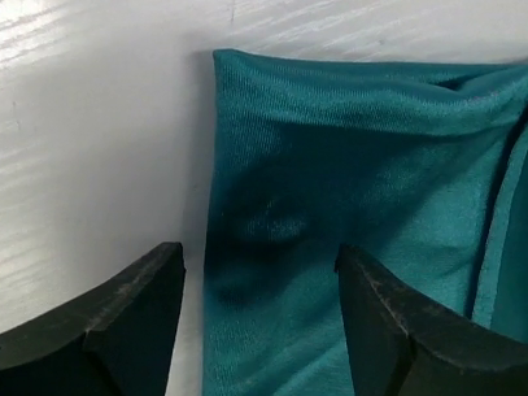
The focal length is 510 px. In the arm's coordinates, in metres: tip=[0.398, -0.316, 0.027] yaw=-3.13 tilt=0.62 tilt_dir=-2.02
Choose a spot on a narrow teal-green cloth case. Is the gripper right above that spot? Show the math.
Narrow teal-green cloth case: pixel (465, 173)
Where the gripper would land: (254, 243)
Error right in the picture ~ 0.072 m
Error up in the picture ~ 0.015 m
Picture right, in the arm's axes = (cos(yaw), sin(yaw)) = (cos(-3.13), sin(-3.13)) = (-1.000, -0.012)
Picture up, in the arm's axes = (-sin(yaw), cos(yaw)) = (0.012, -1.000)
Move = error right * picture right + error up * picture up = 0.072 * (-1.000, -0.012) + 0.015 * (0.012, -1.000) = (-0.072, -0.016) m
Goal = tip + move = (0.398, -0.316) + (-0.072, -0.016) = (0.326, -0.332) m
Distance to move = sqrt((-0.072)**2 + (-0.016)**2) = 0.074 m
Lined up (within 0.02 m)? 0.074 >= 0.02, so no
